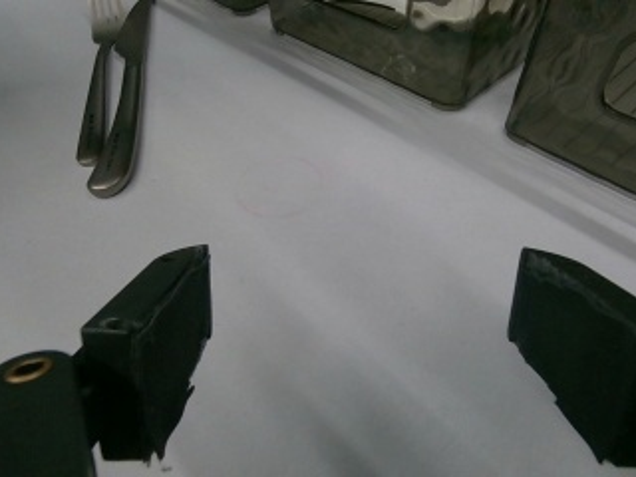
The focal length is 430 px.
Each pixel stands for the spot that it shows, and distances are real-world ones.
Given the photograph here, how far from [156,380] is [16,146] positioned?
21.9cm

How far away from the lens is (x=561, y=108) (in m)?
0.180

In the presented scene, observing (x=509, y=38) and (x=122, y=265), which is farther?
(x=509, y=38)

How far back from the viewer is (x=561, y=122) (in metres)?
0.183

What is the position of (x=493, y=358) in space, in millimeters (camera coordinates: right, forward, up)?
(56, 138, -39)

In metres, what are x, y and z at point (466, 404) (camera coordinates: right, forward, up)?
(0.044, 0.129, -0.050)

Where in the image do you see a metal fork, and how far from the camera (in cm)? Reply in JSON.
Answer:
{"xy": [98, 90], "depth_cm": 24.8}

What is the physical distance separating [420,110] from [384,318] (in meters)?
0.124

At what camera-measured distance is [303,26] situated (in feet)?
0.873

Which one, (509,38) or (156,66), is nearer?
(509,38)

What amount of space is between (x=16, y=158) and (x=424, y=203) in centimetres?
20.5

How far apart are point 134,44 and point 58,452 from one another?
0.973ft

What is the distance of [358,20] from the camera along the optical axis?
22.9 cm

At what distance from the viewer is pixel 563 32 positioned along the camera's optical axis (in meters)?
0.163

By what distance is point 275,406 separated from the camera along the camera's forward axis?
0.432 ft

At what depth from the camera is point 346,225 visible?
0.177 meters

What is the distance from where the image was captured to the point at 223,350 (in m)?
0.145

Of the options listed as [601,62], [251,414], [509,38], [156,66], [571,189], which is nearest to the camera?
[251,414]
